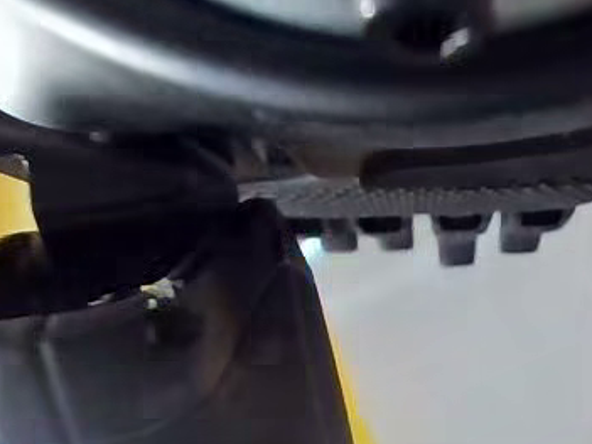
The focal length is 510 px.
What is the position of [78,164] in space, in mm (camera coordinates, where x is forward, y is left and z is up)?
(77, 29, 7)

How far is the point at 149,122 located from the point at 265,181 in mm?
18

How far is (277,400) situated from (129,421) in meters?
0.018

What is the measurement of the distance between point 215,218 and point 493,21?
0.043 metres

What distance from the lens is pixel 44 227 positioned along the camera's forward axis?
0.257 feet

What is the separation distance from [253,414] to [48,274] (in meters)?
0.036

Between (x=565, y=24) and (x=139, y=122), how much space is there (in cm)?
5.5

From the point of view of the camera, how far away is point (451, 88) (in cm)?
6.0

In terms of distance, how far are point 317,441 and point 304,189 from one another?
3.9cm

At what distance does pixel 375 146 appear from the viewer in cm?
6.7

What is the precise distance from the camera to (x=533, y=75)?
0.195 ft

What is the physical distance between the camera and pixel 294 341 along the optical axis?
69 millimetres

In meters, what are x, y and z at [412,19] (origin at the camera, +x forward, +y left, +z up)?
(0.058, -0.013, 0.022)

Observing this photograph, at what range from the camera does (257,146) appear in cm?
7.1

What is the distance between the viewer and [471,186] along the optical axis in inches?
3.06

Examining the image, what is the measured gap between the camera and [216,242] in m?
0.067

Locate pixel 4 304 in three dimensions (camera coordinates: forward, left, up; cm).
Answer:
(7.6, 4.0, -1.2)

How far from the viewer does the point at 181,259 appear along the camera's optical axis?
0.066 m
